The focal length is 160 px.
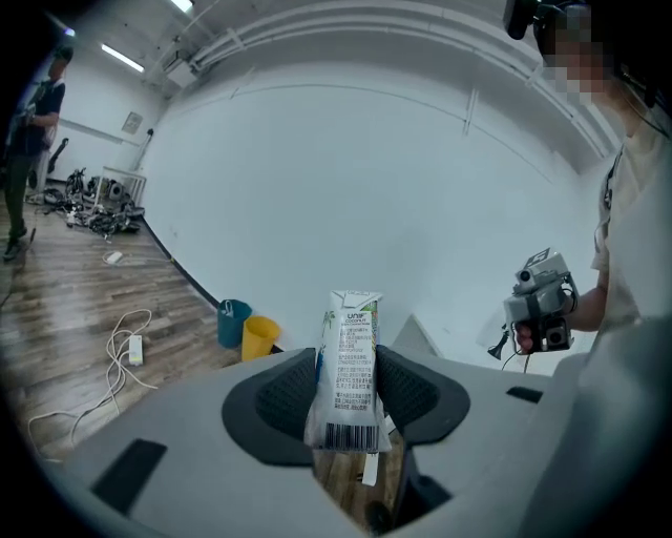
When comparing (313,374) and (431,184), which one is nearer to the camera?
(313,374)

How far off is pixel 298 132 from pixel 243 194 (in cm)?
69.1

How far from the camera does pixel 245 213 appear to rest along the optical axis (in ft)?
3.763

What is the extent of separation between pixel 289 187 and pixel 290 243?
0.418 meters

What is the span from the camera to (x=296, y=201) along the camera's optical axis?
1.044 metres

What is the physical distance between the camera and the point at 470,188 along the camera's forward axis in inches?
31.37

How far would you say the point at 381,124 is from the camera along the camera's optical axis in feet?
2.945

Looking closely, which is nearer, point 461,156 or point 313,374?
point 313,374

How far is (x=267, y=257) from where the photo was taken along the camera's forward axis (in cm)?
110.3

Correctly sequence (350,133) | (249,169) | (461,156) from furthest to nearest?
(249,169) > (350,133) > (461,156)

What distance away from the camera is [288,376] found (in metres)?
0.079

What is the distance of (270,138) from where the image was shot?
3.561ft

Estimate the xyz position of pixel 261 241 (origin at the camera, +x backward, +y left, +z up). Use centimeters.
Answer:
(-111.2, 61.0, 21.4)

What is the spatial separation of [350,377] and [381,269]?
2.862 feet

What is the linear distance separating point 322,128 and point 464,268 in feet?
4.625

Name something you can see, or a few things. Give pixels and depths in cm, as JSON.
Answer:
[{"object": "yellow bin", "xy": [259, 339], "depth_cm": 86.2}]

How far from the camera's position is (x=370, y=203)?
941 millimetres

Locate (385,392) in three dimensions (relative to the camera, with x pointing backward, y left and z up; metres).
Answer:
(-0.094, -0.030, -0.087)
